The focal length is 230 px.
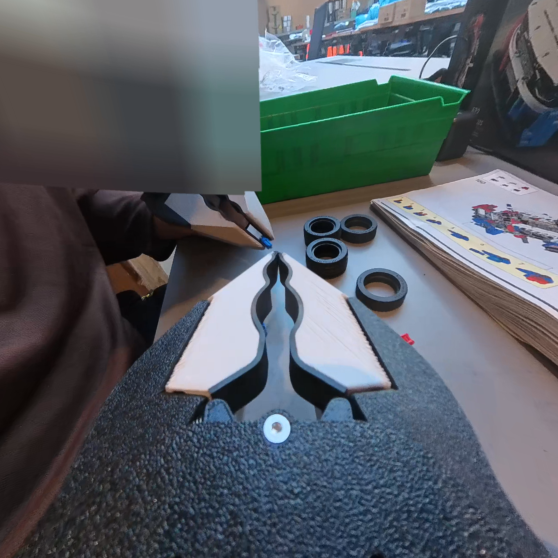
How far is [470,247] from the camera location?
0.706ft

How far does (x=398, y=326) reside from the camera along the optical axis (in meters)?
0.195

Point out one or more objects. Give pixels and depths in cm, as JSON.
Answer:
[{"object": "pin", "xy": [266, 241], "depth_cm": 17.0}, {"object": "open instruction booklet", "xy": [483, 241], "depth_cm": 22.2}, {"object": "green bin", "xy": [347, 141], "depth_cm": 31.0}]

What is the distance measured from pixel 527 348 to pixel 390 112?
11.19 inches

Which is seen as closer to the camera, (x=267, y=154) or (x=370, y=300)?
(x=370, y=300)

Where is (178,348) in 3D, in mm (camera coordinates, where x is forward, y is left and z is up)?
(75, 32, -22)

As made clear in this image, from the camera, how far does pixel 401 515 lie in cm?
4.0

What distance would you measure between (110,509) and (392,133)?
0.396 meters

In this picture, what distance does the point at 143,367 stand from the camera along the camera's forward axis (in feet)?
0.226

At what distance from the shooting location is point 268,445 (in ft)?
0.162

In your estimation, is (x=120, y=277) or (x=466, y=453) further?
(x=120, y=277)

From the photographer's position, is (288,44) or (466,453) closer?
(466,453)

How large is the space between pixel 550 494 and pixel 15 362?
0.343m

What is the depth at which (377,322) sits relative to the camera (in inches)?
3.38

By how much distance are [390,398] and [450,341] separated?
0.517 feet

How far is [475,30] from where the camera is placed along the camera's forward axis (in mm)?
353

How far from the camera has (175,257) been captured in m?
0.312

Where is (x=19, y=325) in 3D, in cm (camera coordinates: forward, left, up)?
(18.6, 20.6, -3.7)
